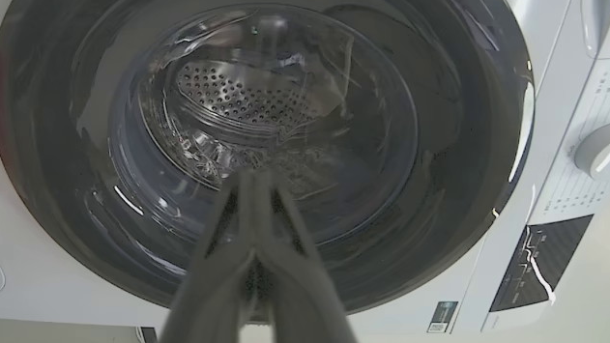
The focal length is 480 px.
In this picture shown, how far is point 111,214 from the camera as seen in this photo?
1.638 ft

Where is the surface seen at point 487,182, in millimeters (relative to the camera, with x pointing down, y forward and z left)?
(9, 463, -171)

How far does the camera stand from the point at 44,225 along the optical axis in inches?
19.46

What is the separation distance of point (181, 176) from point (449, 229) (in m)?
0.290

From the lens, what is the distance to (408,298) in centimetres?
60.8

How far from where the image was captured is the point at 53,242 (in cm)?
55.4

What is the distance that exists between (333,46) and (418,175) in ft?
0.523

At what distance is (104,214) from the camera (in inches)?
19.58

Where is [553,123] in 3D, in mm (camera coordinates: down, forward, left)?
(-46, 455, -231)

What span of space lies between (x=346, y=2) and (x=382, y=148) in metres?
0.170

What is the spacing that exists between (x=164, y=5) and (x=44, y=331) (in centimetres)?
77.4

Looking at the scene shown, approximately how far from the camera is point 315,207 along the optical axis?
558 millimetres

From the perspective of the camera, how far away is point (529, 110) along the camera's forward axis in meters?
0.419

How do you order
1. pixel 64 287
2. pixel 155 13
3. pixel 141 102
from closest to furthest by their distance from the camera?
pixel 155 13, pixel 141 102, pixel 64 287

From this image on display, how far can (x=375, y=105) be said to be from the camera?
466mm

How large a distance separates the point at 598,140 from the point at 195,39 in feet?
1.277

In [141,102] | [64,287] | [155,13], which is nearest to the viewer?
[155,13]

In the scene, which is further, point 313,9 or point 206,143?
point 206,143

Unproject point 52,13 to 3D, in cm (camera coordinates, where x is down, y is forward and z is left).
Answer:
(-13.2, 35.9, 21.1)

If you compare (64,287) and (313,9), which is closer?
(313,9)

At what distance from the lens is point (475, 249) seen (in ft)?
1.823

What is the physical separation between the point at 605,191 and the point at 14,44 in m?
0.593

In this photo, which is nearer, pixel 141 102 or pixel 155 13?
pixel 155 13
